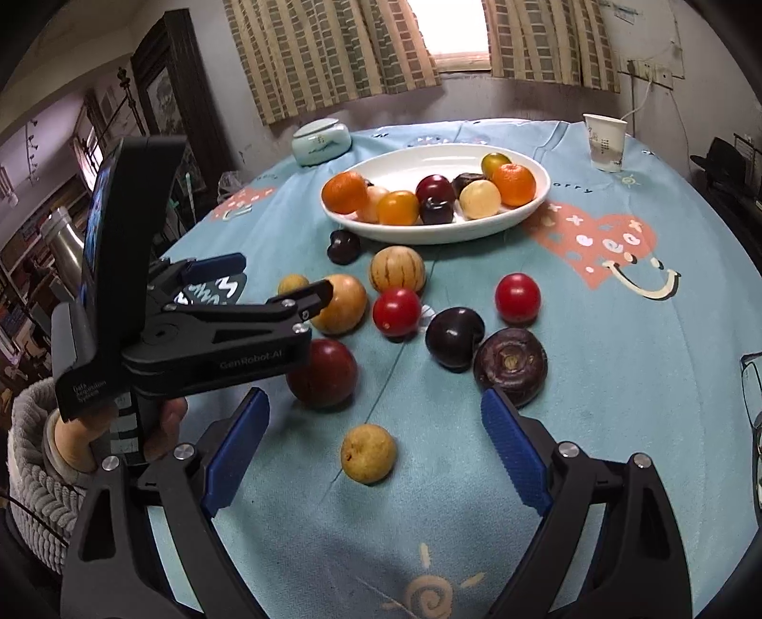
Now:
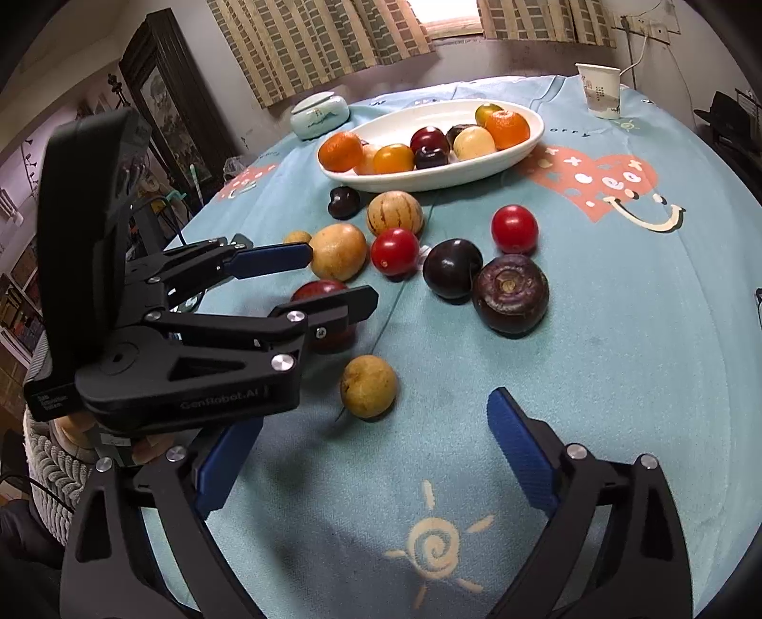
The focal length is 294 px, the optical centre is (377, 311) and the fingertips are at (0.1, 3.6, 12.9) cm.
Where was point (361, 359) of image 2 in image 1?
[364, 430]
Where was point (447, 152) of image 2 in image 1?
[453, 202]
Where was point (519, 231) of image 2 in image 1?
[523, 301]
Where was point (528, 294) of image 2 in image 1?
[529, 372]
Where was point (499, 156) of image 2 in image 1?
[505, 216]
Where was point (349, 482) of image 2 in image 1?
[348, 540]
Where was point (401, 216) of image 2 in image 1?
[405, 275]
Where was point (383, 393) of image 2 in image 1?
[384, 463]
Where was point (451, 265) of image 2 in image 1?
[455, 335]
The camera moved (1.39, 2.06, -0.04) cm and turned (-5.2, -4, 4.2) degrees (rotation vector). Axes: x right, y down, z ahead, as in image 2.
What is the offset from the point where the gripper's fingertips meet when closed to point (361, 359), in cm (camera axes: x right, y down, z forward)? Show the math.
Match in image 1: (364, 430)
Lens distortion: too large to triangulate
Depth by eye ≈ 13.2 cm
Right of the camera = (x - centre x) · depth / focal length = (361 - 377) · 13.2 / 294 = -0.7 cm
Down from the camera = (y - centre y) · depth / focal length = (359 - 311) · 13.2 / 294 = 2.2 cm
From the fingertips = (right, down, depth) - fingertips = (-0.7, 2.2, 13.2) - (0.1, 3.6, 12.9) = (-0.8, -1.4, 0.3) cm
Between the fingers? maybe
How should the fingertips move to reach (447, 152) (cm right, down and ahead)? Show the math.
Match in image 1: (453, 202)
Lens distortion: too large to triangulate
Depth by eye ≈ 24.4 cm
Right of the camera ≈ 6.7 cm
Down from the camera ≈ -15.1 cm
From the fingertips = (right, down, depth) - fingertips = (6.7, -15.1, 24.4) - (0.1, 3.6, 12.9) = (6.6, -18.7, 11.5) cm
Between the fingers? no
